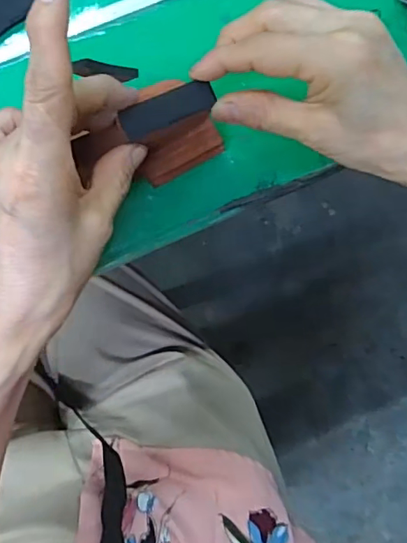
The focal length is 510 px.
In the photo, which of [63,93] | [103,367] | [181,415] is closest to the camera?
[63,93]

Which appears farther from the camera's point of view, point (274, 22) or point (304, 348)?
point (304, 348)

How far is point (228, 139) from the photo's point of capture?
34.0 centimetres

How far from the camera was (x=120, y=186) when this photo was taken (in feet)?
0.787

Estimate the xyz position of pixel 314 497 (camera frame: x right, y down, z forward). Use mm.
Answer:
(213, 436, 1082)

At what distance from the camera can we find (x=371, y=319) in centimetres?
106.4

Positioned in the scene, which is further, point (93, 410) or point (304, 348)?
point (304, 348)

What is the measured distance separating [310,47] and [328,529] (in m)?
1.085

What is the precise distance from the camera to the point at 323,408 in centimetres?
106.4

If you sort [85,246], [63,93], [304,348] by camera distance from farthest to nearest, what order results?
[304,348] → [85,246] → [63,93]

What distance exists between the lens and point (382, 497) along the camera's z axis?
1.125 metres

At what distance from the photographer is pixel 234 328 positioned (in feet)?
3.463

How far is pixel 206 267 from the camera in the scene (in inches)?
41.55

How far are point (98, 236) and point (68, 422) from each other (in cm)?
33.2

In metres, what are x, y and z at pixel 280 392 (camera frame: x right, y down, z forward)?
(0.147, 0.230, 1.043)

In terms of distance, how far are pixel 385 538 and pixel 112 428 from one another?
91.0cm

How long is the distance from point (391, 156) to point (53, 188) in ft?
0.493

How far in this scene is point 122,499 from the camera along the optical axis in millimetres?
384

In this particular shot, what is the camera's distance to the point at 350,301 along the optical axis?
1062mm

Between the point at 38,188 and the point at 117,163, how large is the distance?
5.5 centimetres

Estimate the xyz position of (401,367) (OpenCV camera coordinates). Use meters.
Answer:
(0.389, 0.185, 1.080)

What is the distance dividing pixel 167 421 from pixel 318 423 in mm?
699

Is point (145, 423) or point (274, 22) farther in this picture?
point (145, 423)
